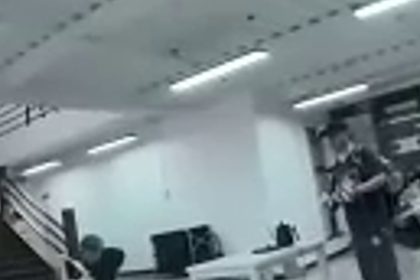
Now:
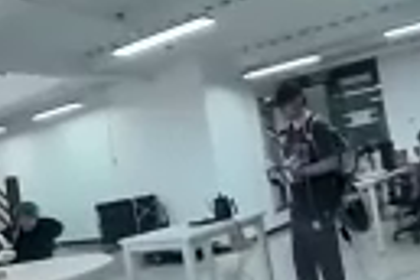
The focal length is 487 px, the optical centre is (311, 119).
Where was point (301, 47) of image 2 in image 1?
[348, 76]
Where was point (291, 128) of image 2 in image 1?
[342, 158]
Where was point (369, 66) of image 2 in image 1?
[415, 93]
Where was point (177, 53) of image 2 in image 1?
[230, 86]
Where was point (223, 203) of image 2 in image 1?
[284, 231]
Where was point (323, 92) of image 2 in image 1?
[370, 120]
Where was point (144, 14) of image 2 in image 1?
[199, 49]
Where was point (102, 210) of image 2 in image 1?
[157, 240]
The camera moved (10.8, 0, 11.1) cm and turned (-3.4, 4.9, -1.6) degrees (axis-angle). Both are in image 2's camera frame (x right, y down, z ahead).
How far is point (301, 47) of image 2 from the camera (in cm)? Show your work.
Same point in image 1: (348, 76)
Lens distortion: small
Without the rotation = (348, 76) rotated by (3.4, -4.9, 1.6) degrees = (308, 47)
Shift in x = 308 - 301 = 7 px, too small to triangulate
Depth by eye ~ 497.9 cm
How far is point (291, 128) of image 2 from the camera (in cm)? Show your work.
Same point in image 1: (342, 158)
Lens distortion: small
Without the rotation = (342, 158) rotated by (3.4, -4.9, 1.6) degrees = (300, 129)
Shift in x = 300 - 291 = 9 px, too small to triangulate
Depth by eye ~ 316.9 cm
